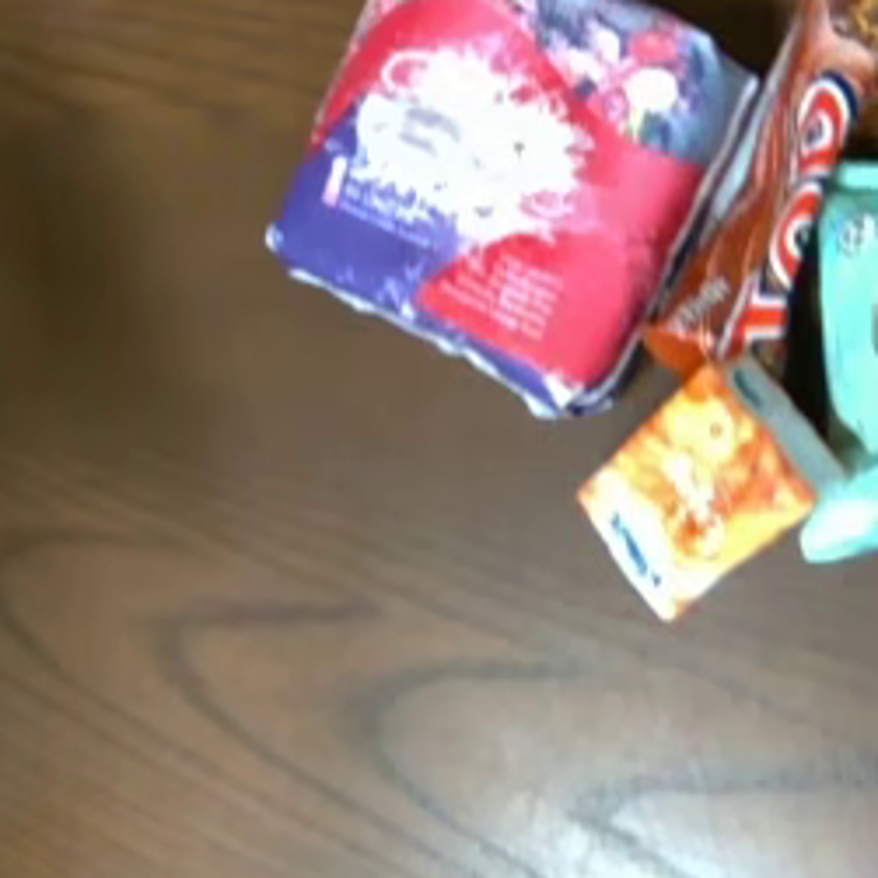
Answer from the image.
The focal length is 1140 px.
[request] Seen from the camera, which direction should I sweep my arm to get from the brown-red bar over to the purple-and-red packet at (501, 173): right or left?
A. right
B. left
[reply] B.
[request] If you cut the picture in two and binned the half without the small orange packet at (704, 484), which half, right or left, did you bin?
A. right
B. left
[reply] B.
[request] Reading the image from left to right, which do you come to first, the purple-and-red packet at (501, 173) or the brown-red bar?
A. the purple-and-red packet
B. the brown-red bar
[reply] A.
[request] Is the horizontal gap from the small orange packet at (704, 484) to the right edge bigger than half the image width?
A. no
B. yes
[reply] A.
